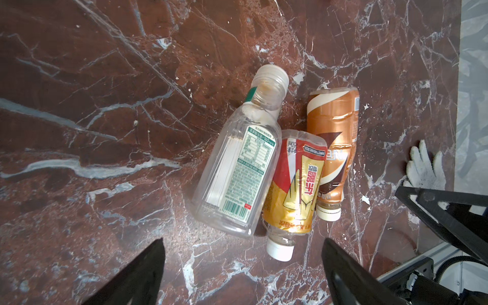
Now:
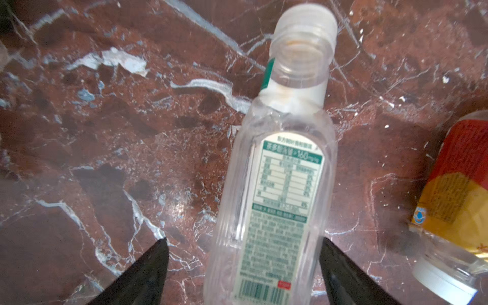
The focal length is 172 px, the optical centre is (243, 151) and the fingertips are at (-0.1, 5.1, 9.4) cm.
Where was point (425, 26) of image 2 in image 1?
[237, 78]
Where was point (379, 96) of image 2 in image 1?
[218, 133]
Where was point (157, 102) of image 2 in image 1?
out of view
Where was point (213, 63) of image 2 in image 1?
[50, 144]
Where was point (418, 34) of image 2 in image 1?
[233, 84]
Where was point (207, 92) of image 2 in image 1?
[51, 171]
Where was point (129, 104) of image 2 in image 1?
out of view
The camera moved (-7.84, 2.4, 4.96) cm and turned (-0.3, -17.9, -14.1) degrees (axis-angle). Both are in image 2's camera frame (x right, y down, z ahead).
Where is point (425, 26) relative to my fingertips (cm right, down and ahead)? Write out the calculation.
In image 1: (237, 78)
Lens distortion: small
Without the rotation = (237, 78) rotated by (0.3, 17.9, 14.1) degrees = (311, 80)
Disparity in x = 311 - 425 = -114 px
Pixels from centre = 311 - 243 = 68 px
Depth = (focal length * move right - pixels from centre * move ahead) / disparity = (172 * (-7.84) - 68 * 4.96) / (-114) = (-1348.48 - 337.28) / (-114) = -1685.76 / (-114) = 14.8 cm
Right of the camera ~ 15.8 cm
Down from the camera ~ -10.1 cm
Offset = (right, down, depth) - fingertips = (15.8, -10.1, 14.8) - (-0.1, 5.1, 9.4) = (15.9, -15.2, 5.4) cm
Between the fingers? no
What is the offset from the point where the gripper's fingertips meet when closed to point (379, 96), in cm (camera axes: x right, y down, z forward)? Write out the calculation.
In image 1: (218, 133)
Lens distortion: small
Without the rotation = (218, 133) rotated by (0.3, 17.9, 14.1) degrees = (277, 133)
Disparity in x = 277 - 379 = -102 px
Pixels from centre = 277 - 243 = 34 px
Depth = (focal length * move right - pixels from centre * move ahead) / disparity = (172 * (-7.84) - 34 * 4.96) / (-102) = (-1348.48 - 168.64) / (-102) = -1517.12 / (-102) = 14.9 cm
Right of the camera ~ 11.9 cm
Down from the camera ~ -4.5 cm
Offset = (right, down, depth) - fingertips = (11.9, -4.5, 14.9) - (-0.1, 5.1, 9.4) = (12.0, -9.6, 5.5) cm
Between the fingers? no
